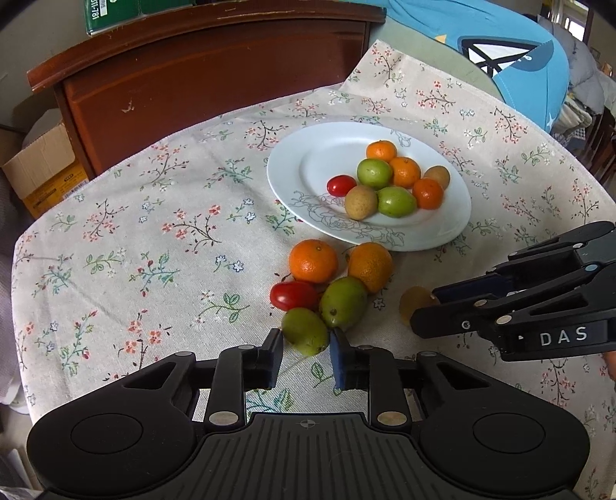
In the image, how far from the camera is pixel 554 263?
126mm

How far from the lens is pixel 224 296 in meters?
0.193

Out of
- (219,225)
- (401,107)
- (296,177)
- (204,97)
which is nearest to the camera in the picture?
(219,225)

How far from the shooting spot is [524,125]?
0.266 metres

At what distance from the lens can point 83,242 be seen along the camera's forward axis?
0.212 meters

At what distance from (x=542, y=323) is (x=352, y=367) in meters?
0.077

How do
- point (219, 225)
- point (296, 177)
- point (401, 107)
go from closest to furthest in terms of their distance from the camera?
point (219, 225)
point (296, 177)
point (401, 107)

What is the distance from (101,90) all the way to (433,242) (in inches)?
13.94

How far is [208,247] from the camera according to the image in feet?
0.715

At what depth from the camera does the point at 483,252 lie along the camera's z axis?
0.229 m

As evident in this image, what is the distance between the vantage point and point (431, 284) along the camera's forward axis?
20.6 cm

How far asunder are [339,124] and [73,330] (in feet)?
1.143

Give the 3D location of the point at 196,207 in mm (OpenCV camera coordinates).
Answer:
(-101, -53, 241)

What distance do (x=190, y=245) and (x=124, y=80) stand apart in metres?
0.204

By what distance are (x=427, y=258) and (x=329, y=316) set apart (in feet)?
0.345

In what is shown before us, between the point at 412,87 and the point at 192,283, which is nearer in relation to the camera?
the point at 192,283

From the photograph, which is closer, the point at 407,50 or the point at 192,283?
the point at 192,283

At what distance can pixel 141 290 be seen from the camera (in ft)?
0.624

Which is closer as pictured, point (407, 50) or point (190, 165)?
point (190, 165)

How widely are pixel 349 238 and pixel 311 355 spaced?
91 mm

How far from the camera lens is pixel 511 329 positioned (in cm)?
9.3

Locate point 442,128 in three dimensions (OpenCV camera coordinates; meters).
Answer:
(0.200, -0.207, 0.362)

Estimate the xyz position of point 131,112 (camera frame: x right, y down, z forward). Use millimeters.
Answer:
(-197, -171, 242)
